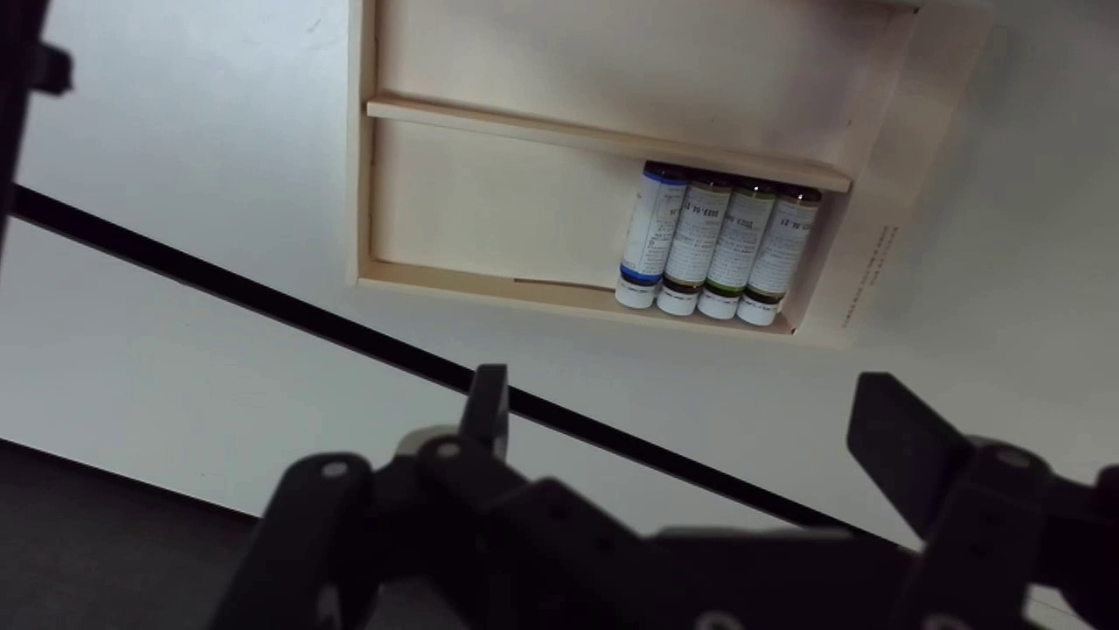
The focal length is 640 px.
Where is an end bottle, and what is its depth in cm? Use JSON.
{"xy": [652, 228], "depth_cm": 33.4}
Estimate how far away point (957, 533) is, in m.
0.09
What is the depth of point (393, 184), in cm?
33.5
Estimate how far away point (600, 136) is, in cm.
32.1
